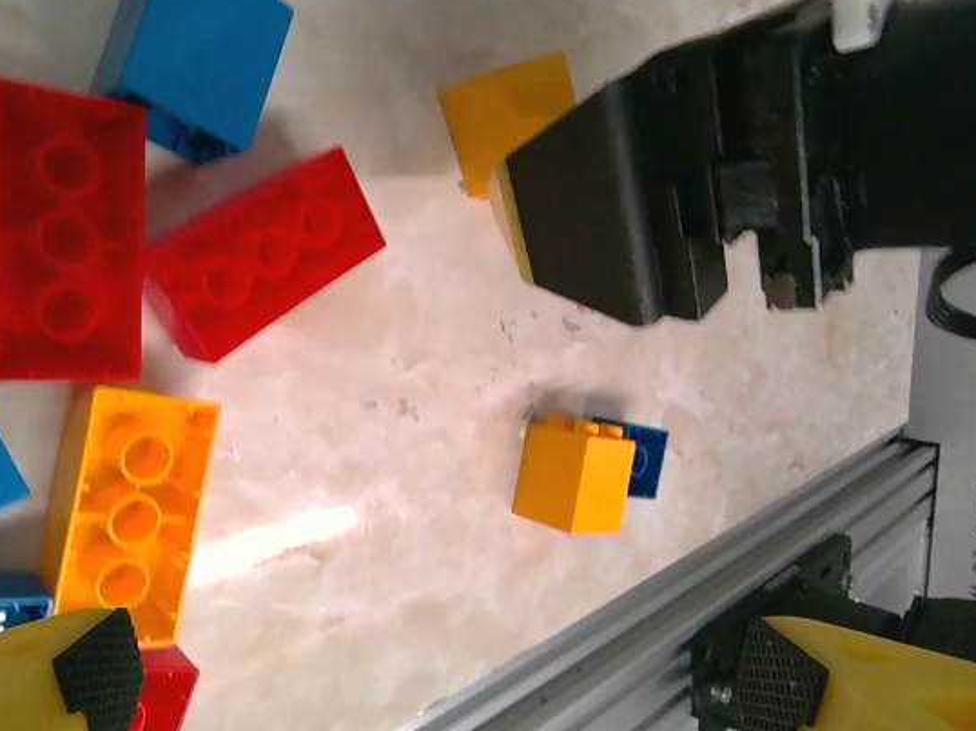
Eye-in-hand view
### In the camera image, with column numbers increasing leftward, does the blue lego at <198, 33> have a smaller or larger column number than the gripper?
larger

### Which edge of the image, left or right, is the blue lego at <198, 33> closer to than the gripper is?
left

